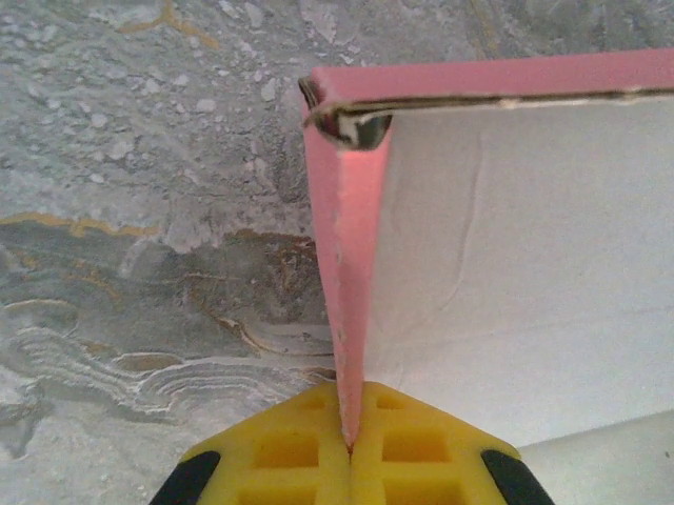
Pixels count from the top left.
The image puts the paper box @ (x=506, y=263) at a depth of 115 mm.
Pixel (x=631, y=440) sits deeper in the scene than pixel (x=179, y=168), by 46 mm.
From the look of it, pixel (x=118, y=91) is 95 mm from the camera.
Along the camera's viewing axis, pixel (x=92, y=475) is 115 mm out.
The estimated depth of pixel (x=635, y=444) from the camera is 149 mm.
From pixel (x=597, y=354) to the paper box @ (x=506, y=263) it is 50 mm.
